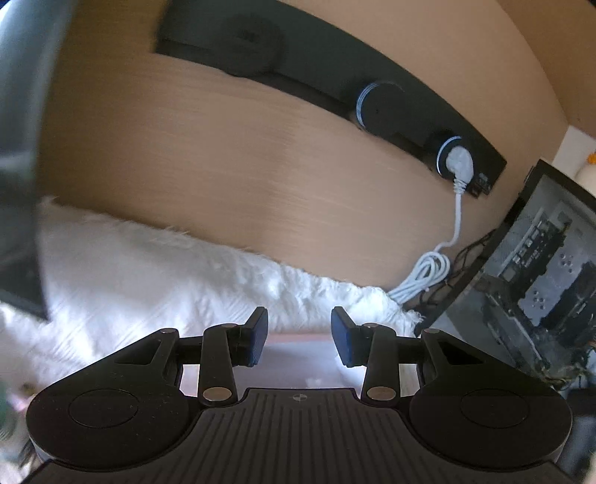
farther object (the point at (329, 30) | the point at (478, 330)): the point at (478, 330)
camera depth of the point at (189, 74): 22.2 cm
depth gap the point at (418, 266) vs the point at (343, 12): 22.9 cm
